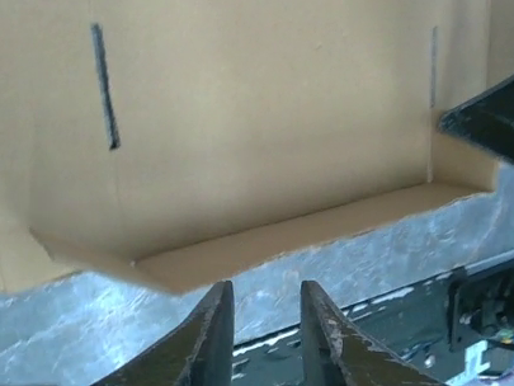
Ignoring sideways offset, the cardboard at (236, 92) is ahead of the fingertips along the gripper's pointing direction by 161mm.
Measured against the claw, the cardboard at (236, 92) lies left.
